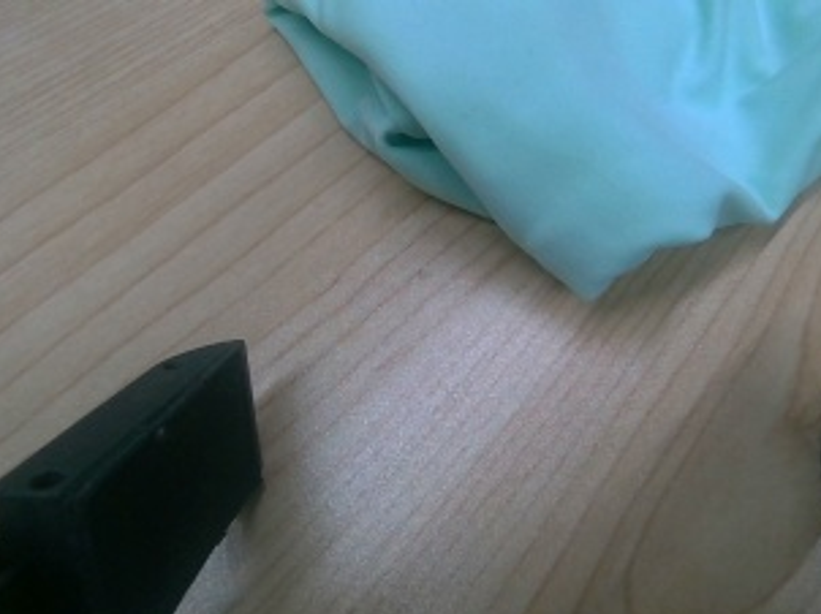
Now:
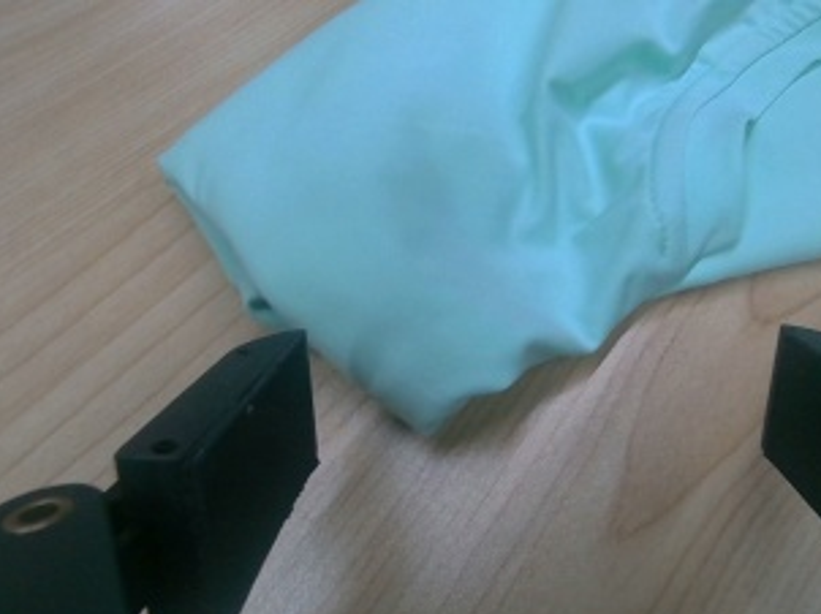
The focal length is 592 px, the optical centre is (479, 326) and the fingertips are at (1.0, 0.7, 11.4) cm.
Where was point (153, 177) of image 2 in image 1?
[250, 8]
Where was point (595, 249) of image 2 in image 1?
[773, 111]
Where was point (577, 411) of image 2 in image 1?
[747, 290]
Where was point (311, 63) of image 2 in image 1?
out of view
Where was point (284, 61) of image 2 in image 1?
out of view
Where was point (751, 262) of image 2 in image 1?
out of view
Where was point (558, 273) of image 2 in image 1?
[728, 135]
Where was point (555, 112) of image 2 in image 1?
out of view
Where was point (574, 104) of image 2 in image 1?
out of view
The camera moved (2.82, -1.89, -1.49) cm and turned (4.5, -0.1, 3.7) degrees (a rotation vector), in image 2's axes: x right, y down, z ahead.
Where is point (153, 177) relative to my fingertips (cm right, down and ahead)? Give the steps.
Match in image 1: (250, 8)
Lens distortion: small
With the camera's turn undone = (250, 8) rotated by (-4.5, 0.1, -3.7) degrees = (242, 80)
Disparity in y = 80 - 177 = -97 px
Pixels from centre = 80 - 326 = -246 px
Depth = (focal length × move down - pixels from centre × move ahead) / disparity = (592 × (-1.89) - (-246) × (-1.49)) / (-97) = (-1118.88 - 366.54) / (-97) = -1485.42 / (-97) = 15.3 cm
Right of the camera = (x - centre x) × depth / focal length = (153 - 479) × 15.3 / 592 = -8.4 cm
Down from the camera = (y - centre y) × depth / focal length = (177 - 326) × 15.3 / 592 = -3.9 cm
Offset = (right, down, depth) - fingertips = (-8.4, -3.9, 15.3) - (1.0, 0.7, 11.4) = (-9.4, -4.6, 3.9) cm
Between the fingers? no
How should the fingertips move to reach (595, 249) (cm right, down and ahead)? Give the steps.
Match in image 1: (773, 111)
Lens distortion: small
With the camera's turn undone = (773, 111) rotated by (-4.5, 0.1, -3.7) degrees = (754, 144)
Disparity in x = 754 - 595 = 159 px
Pixels from centre = 754 - 479 = 275 px
Depth = (focal length × move right - pixels from centre × move ahead) / disparity = (592 × 2.82 - 275 × (-1.49)) / 159 = (1669.44 - (-409.75)) / 159 = 2079.19 / 159 = 13.1 cm
Right of the camera = (x - centre x) × depth / focal length = (595 - 479) × 13.1 / 592 = 2.6 cm
Down from the camera = (y - centre y) × depth / focal length = (249 - 326) × 13.1 / 592 = -1.7 cm
Offset = (right, down, depth) - fingertips = (2.6, -1.7, 13.1) - (1.0, 0.7, 11.4) = (1.6, -2.4, 1.7) cm
Between the fingers? no
